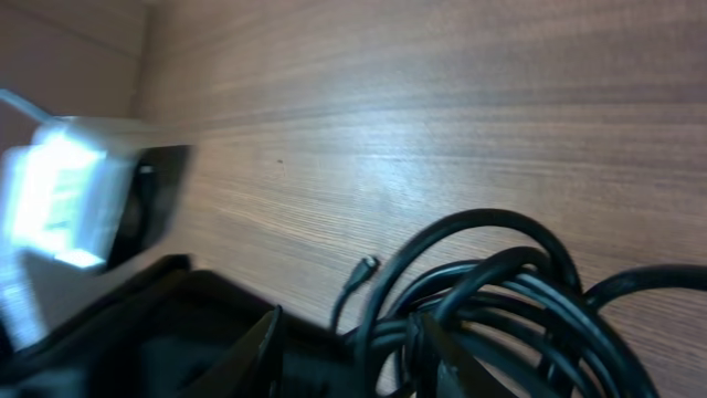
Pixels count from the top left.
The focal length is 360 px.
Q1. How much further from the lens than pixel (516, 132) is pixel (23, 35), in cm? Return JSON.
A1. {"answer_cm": 33.8}

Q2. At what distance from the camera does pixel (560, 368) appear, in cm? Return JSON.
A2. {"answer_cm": 11.9}

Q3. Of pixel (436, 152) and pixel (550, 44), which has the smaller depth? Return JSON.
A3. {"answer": "pixel (550, 44)"}

